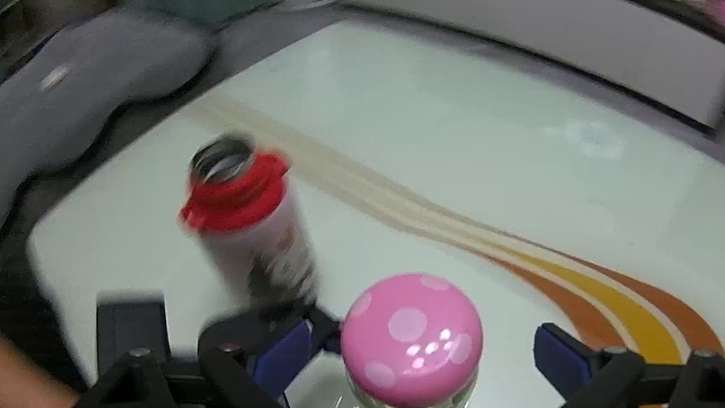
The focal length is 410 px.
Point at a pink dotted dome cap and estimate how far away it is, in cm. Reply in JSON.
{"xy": [413, 333], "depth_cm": 16.7}
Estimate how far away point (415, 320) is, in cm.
17.1
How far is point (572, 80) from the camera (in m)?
1.505
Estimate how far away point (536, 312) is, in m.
0.321
